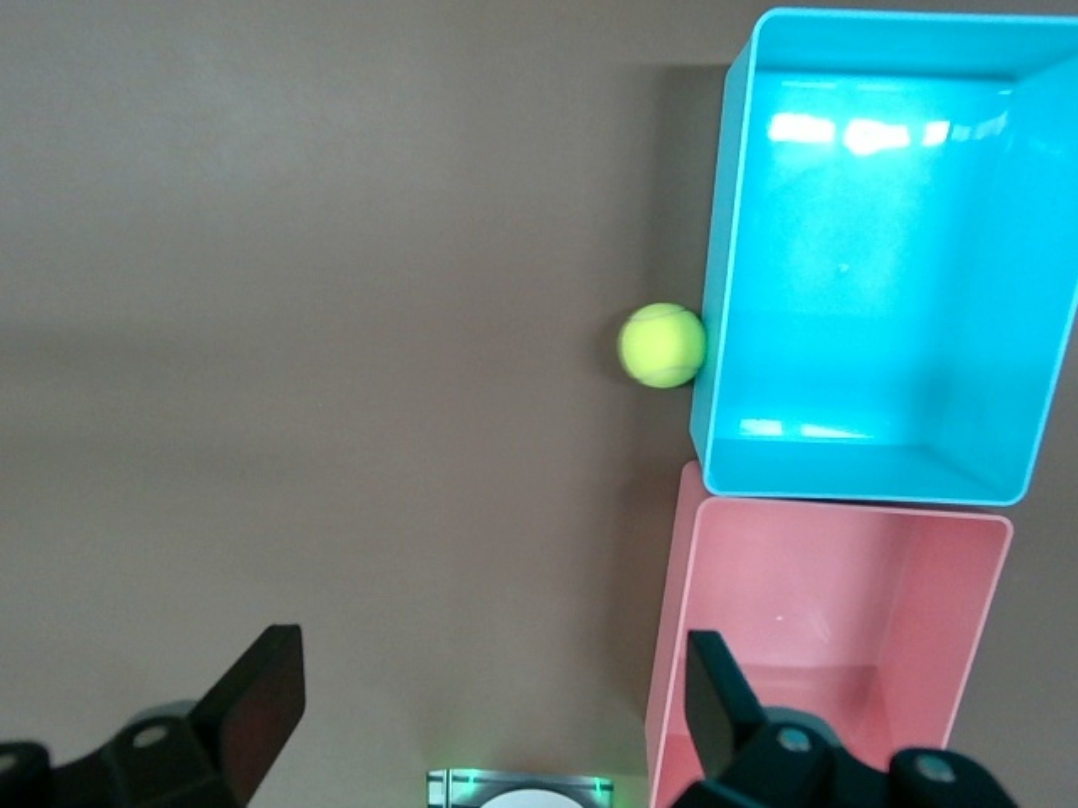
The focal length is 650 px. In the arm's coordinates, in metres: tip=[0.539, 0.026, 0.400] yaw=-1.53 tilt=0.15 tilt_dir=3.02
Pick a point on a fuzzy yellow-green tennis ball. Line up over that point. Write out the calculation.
Fuzzy yellow-green tennis ball: at (661, 340)
Where the gripper would land: (536, 353)
Gap right in the picture ≈ 0.097 m
Gap up in the picture ≈ 0.019 m
Picture right, in the arm's axes = (cos(yaw), sin(yaw)) = (cos(-1.53), sin(-1.53)) = (0.041, -0.999)
Picture up, in the arm's axes = (-sin(yaw), cos(yaw)) = (0.999, 0.041)
Move = gap right × picture right + gap up × picture up = 0.097 × (0.041, -0.999) + 0.019 × (0.999, 0.041) = (0.023, -0.096) m
New position = tip + move = (0.539, 0.026) + (0.023, -0.096) = (0.562, -0.070) m
Distance to move = √(0.023² + (-0.096)²) = 0.099 m
Lined up before moving (within 0.02 m)? 0.099 ≥ 0.02, so no
